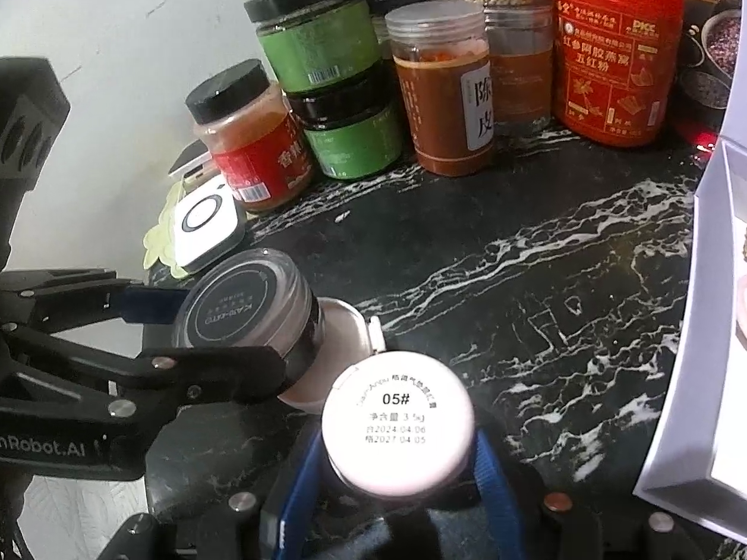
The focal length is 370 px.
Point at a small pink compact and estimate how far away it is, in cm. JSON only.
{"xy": [399, 424], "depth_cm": 10.6}
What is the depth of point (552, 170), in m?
0.227
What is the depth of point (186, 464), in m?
0.184
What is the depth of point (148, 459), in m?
0.191
